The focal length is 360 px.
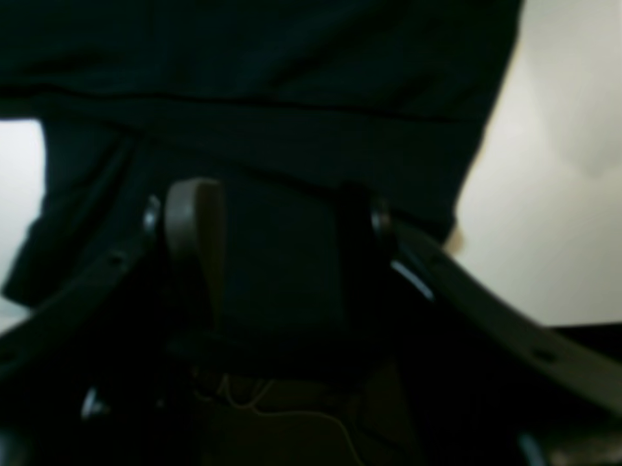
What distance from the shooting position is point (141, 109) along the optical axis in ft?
0.633

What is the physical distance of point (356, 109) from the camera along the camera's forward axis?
0.703 ft

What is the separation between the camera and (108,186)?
0.181 m

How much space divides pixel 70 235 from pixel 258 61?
143mm

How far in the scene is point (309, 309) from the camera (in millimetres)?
186

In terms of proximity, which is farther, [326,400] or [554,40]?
[554,40]

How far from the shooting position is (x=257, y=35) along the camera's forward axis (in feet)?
0.699

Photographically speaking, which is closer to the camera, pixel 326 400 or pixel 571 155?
pixel 326 400

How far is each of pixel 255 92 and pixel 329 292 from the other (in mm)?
122

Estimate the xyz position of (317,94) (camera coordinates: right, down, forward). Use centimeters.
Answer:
(0.3, -8.2, 21.1)

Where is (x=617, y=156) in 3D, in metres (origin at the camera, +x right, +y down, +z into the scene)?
(0.194, -0.049, 0.242)

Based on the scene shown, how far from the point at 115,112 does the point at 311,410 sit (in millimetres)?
188

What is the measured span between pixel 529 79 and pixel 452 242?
12.9 centimetres

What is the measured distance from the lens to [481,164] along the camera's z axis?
22.4cm

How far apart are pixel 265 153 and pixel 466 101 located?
0.432 ft

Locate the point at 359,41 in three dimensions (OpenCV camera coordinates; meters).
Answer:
(0.030, -0.120, 0.224)

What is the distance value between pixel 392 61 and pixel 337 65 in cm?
3.6

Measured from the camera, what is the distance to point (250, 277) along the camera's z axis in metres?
0.185

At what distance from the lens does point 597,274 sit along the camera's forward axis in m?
0.221

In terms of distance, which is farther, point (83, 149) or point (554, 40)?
point (554, 40)

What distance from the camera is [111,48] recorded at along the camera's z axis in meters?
0.196
